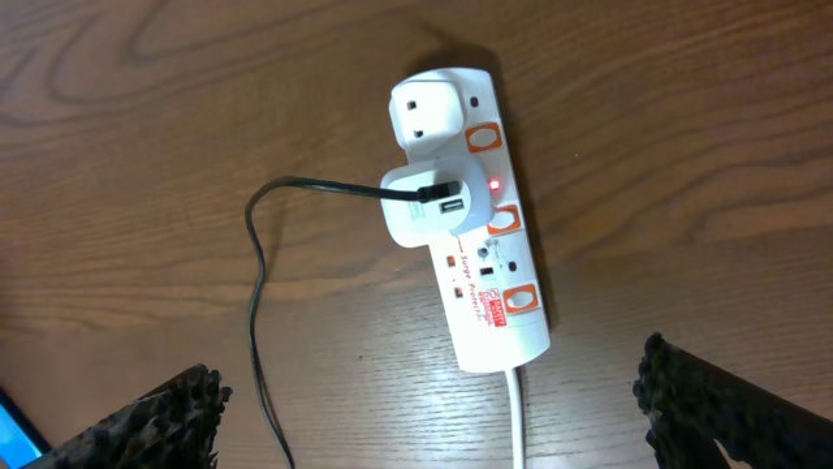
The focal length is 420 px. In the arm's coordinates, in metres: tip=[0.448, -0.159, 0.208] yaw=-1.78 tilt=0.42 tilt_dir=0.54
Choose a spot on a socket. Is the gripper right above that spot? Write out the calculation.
Socket: at (482, 262)
Going straight down, the gripper lands at: (499, 250)
Gap right in the picture ≈ -0.011 m
Gap up in the picture ≈ -0.009 m
Picture right, in the arm's axes = (cos(yaw), sin(yaw)) = (cos(-1.78), sin(-1.78)) = (-0.208, -0.978)
Picture up, in the arm's axes = (-sin(yaw), cos(yaw)) = (0.978, -0.208)
Move = gap right · picture right + gap up · picture up = -0.011 · (-0.208, -0.978) + (-0.009) · (0.978, -0.208) = (-0.007, 0.013) m
New position = tip + move = (0.448, -0.159) + (-0.007, 0.013) = (0.441, -0.146) m
Length of the move = √((-0.007)² + 0.013²) = 0.015 m
Lined up (within 0.02 m)? 0.015 < 0.02, so yes
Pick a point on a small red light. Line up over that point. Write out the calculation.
Small red light: at (495, 184)
Going straight down, the gripper lands at: (499, 250)
Gap right in the picture ≈ -0.004 m
Gap up in the picture ≈ 0.043 m
Picture right, in the arm's axes = (cos(yaw), sin(yaw)) = (cos(-1.78), sin(-1.78)) = (-0.208, -0.978)
Picture up, in the arm's axes = (-sin(yaw), cos(yaw)) = (0.978, -0.208)
Move = gap right · picture right + gap up · picture up = -0.004 · (-0.208, -0.978) + 0.043 · (0.978, -0.208) = (0.043, -0.005) m
New position = tip + move = (0.448, -0.159) + (0.043, -0.005) = (0.491, -0.164) m
Length of the move = √(0.043² + (-0.005)²) = 0.043 m
Lined up before the move (within 0.02 m)? 0.043 ≥ 0.02, so no
